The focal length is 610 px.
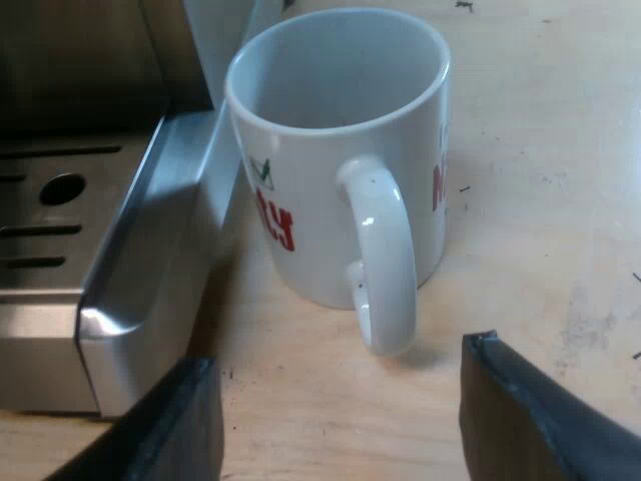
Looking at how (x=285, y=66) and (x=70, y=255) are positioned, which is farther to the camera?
(x=285, y=66)

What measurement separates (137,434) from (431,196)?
171 mm

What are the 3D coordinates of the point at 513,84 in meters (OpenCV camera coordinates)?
(0.110, -0.100, 0.367)

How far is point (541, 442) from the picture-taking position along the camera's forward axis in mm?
86

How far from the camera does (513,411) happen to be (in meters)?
0.096

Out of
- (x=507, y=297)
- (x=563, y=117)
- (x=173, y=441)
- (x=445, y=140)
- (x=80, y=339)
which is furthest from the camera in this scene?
(x=563, y=117)

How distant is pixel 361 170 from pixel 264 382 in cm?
9.8

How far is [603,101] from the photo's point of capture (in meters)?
0.346

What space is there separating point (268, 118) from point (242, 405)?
0.116 m

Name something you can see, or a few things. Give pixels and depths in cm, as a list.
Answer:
- slotted steel drip tray (60, 230): 23.8 cm
- mug (341, 150): 20.2 cm

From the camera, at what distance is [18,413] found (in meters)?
0.250

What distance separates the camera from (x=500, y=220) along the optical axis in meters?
0.293

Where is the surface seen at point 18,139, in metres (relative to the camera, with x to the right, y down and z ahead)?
(-0.142, -0.051, 0.283)

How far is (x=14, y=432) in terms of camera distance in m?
0.244

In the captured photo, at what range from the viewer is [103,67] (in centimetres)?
27.6

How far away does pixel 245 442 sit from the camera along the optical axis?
23.0cm

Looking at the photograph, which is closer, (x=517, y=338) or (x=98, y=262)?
(x=98, y=262)

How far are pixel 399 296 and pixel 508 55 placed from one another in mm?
255
